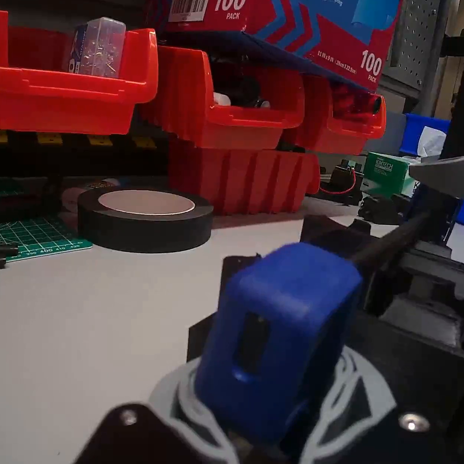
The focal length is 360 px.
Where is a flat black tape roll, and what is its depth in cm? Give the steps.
Location: (145, 219)
Opposite edges: (77, 219), (212, 221)
Size in the image = √((212 − 77)² + (221 − 219)²) = 135 px
Physical size ≈ 10.3 cm
Depth = focal length × physical size / size in the image = 360 × 10.3 / 135 = 27.5 cm
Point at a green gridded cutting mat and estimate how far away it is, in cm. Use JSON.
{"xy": [45, 234], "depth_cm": 25.7}
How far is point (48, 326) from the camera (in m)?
0.163
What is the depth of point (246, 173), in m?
0.377
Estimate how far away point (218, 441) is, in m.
0.073
